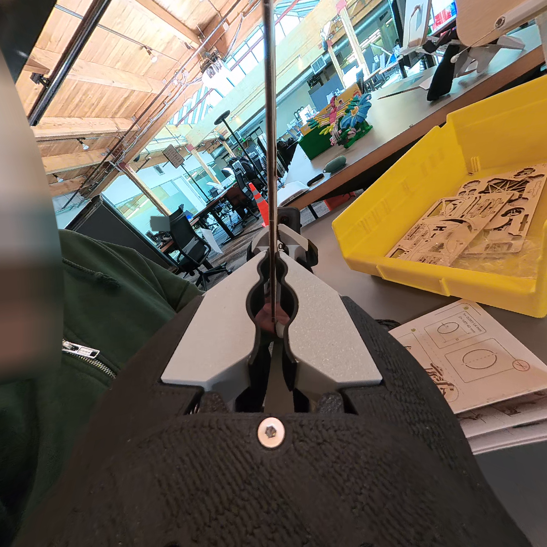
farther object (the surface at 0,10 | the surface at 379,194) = The surface at 0,10.
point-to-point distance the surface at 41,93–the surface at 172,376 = 481 cm.
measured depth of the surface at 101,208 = 71 cm.
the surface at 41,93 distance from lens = 299 cm.
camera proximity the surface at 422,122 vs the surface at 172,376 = The surface at 172,376.
